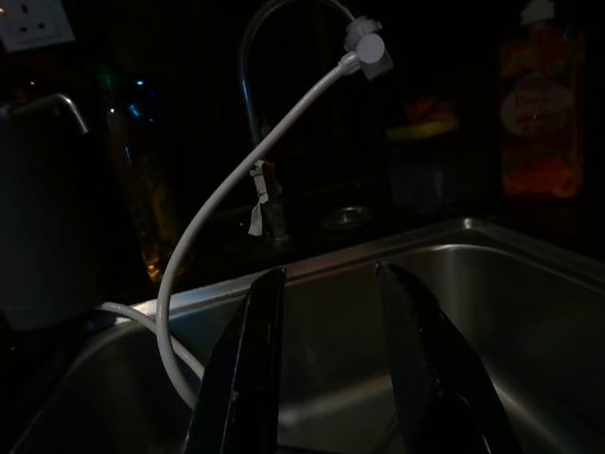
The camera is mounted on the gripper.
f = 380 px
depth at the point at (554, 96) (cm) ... 47
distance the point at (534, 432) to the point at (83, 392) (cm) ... 47
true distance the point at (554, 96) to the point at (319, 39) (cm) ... 32
